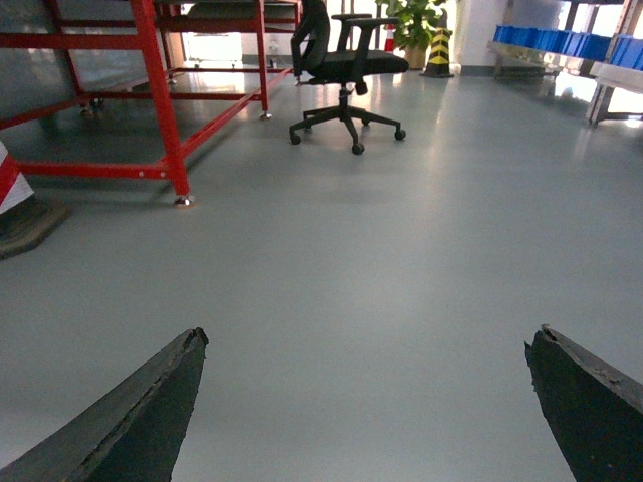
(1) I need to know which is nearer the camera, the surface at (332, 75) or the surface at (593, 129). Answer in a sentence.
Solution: Comparing how far the surface at (332, 75) and the surface at (593, 129) are from the camera, the nearer is the surface at (332, 75).
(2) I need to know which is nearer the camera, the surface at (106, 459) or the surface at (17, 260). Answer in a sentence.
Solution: Comparing how far the surface at (106, 459) and the surface at (17, 260) are from the camera, the nearer is the surface at (106, 459).
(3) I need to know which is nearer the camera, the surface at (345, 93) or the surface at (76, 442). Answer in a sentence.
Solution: Comparing how far the surface at (345, 93) and the surface at (76, 442) are from the camera, the nearer is the surface at (76, 442).
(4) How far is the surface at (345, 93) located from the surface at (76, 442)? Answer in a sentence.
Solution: In the real scene, the surface at (345, 93) and the surface at (76, 442) are separated by 7.7ft, point to point.
